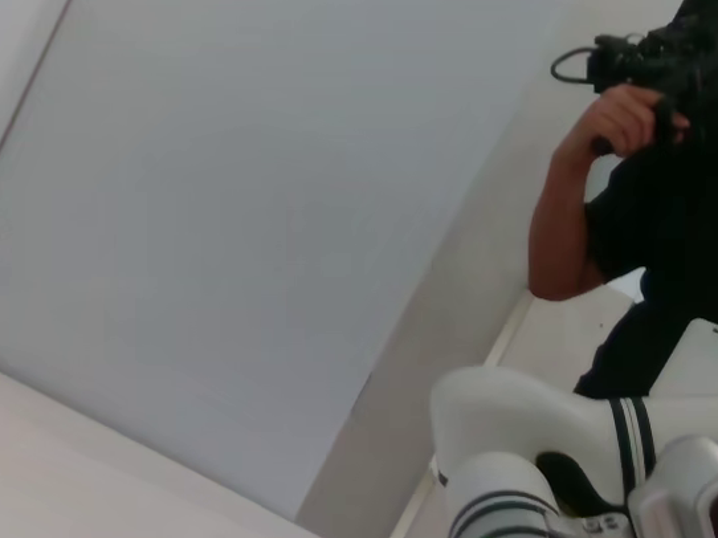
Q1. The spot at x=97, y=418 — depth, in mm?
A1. Roughly 748 mm

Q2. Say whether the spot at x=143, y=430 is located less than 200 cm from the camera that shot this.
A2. Yes

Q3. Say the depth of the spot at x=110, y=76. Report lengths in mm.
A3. Roughly 738 mm

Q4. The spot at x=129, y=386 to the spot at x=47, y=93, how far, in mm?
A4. Roughly 281 mm

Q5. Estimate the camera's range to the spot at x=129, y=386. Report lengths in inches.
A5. Roughly 29.6 in

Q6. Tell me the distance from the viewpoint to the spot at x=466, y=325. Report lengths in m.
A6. Roughly 1.176 m

